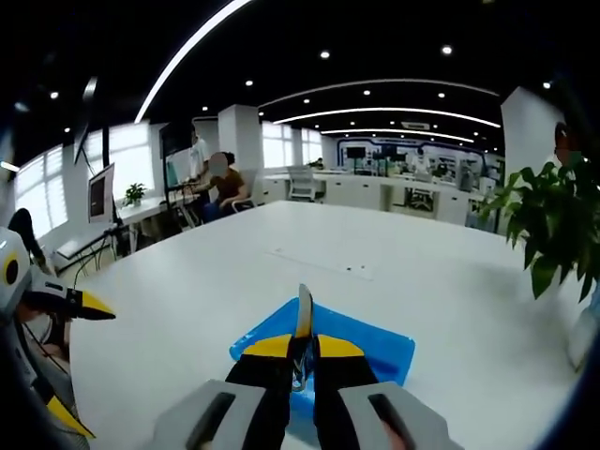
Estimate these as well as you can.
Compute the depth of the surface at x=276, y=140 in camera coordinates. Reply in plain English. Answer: The surface at x=276, y=140 is at a depth of 486.3 cm.
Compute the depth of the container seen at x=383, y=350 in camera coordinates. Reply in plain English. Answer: The container seen at x=383, y=350 is at a depth of 19.3 cm.
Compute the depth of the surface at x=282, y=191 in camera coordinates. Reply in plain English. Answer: The surface at x=282, y=191 is at a depth of 313.1 cm.
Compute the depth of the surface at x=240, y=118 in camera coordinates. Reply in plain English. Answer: The surface at x=240, y=118 is at a depth of 347.8 cm.
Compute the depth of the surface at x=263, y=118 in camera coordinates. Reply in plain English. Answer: The surface at x=263, y=118 is at a depth of 438.9 cm.
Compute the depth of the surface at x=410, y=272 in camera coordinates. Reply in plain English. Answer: The surface at x=410, y=272 is at a depth of 39.1 cm.
